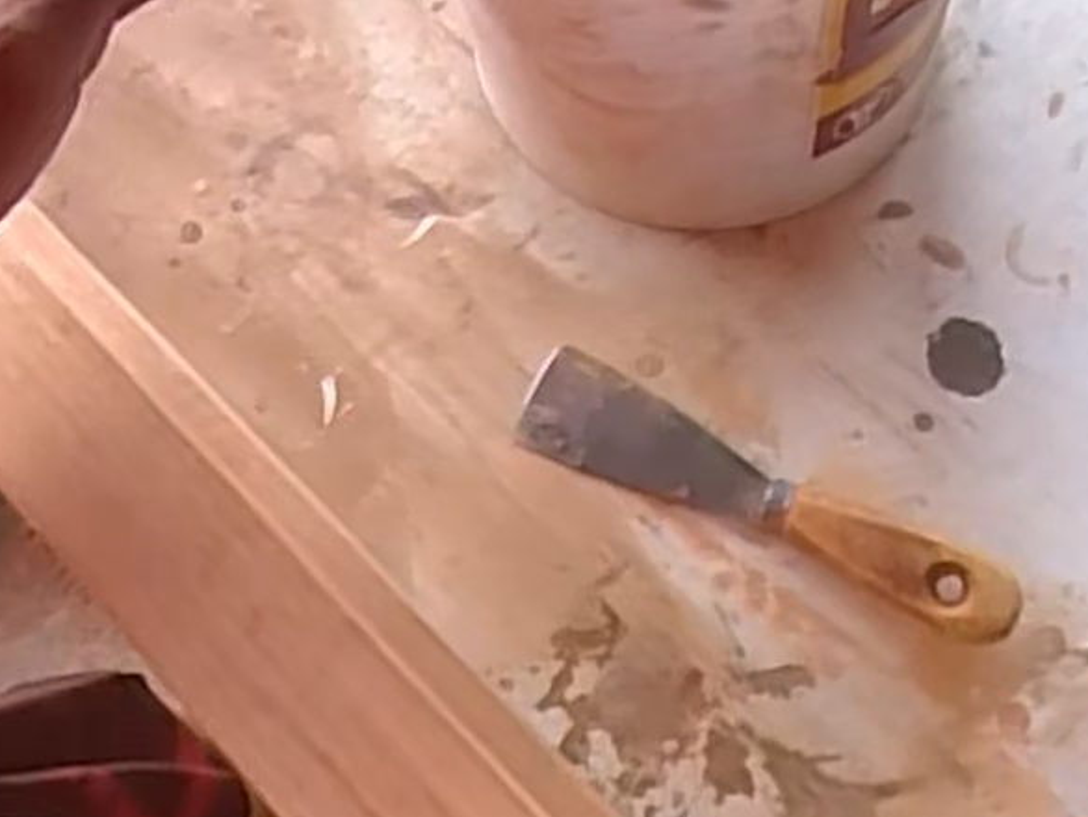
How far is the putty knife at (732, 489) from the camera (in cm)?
45.9
